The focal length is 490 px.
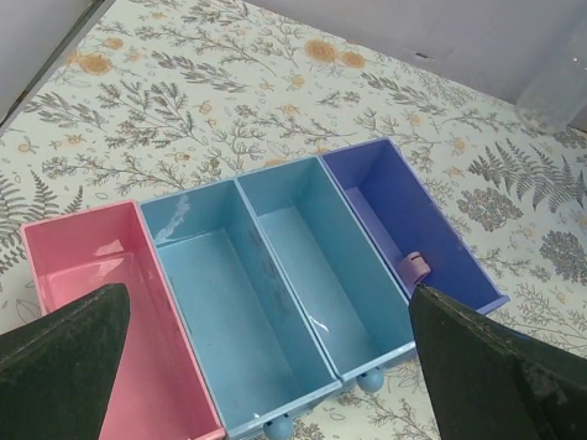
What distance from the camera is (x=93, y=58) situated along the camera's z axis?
19.37 inches

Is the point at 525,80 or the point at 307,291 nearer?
the point at 307,291

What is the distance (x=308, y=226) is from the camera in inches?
17.10

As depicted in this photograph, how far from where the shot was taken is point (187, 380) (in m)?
0.309

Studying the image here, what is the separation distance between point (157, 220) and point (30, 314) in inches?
4.50

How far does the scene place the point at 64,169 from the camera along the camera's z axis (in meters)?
0.413

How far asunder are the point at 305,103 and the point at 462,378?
45.0cm

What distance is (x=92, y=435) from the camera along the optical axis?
0.117 metres

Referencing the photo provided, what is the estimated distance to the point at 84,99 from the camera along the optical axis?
0.461 meters

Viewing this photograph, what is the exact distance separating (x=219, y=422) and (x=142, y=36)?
16.76 inches

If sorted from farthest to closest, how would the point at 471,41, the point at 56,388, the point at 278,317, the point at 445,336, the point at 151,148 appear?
the point at 471,41, the point at 151,148, the point at 278,317, the point at 445,336, the point at 56,388

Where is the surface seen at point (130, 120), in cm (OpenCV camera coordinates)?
(-15.6, -9.5, 46.0)

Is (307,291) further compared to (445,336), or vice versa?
(307,291)

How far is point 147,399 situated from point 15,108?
328 mm

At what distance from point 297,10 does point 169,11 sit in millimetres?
156

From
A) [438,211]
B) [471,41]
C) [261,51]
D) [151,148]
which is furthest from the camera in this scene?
[471,41]

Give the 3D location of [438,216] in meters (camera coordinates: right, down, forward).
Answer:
(0.117, -0.002, 0.397)

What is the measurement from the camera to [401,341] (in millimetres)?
353

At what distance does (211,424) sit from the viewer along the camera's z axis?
272mm

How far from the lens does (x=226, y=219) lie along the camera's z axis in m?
0.398

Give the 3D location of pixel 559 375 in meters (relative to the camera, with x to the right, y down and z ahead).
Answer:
(0.044, 0.026, 0.081)

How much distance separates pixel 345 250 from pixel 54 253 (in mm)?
217

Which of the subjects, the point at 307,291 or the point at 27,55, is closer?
the point at 307,291
